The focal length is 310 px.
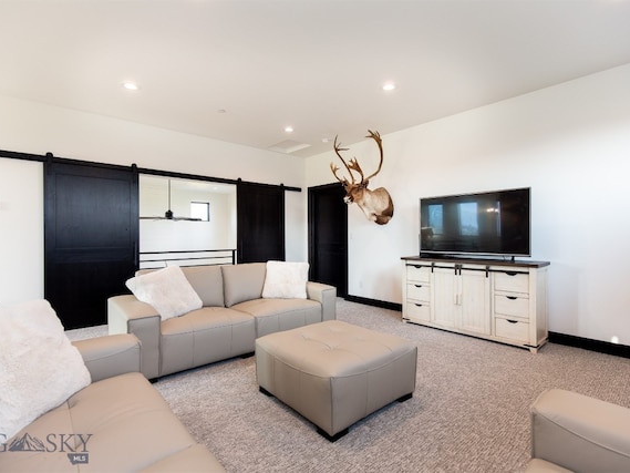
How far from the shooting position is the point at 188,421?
1966 millimetres

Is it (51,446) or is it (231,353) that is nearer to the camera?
(51,446)

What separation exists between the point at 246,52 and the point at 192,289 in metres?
2.23

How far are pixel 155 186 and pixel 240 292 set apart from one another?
3037 millimetres

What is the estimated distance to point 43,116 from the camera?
3.70 meters

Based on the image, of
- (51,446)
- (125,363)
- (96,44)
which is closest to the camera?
(51,446)

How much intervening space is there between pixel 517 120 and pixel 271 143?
3515 mm

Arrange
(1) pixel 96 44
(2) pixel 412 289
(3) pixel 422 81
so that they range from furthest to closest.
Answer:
(2) pixel 412 289 > (3) pixel 422 81 > (1) pixel 96 44

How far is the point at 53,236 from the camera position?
3.72 m

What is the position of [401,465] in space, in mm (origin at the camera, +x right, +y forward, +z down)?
(432, 1582, 1148)

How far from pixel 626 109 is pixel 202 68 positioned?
3961 mm

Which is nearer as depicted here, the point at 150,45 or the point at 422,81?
the point at 150,45

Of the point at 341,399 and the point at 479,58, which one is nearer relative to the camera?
the point at 341,399

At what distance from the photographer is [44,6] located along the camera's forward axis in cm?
212

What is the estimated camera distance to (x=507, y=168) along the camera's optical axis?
3695 mm

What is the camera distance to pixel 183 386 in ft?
8.00

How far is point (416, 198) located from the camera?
14.9ft

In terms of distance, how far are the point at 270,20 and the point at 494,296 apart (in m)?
3.29

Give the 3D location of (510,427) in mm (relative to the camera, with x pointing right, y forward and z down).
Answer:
(1171, 1892, 1138)

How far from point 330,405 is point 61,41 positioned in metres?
3.35

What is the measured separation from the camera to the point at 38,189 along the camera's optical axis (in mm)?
3674

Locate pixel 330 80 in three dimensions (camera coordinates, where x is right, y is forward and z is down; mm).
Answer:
(154, 3169, -1573)

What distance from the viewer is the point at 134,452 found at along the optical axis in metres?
1.04
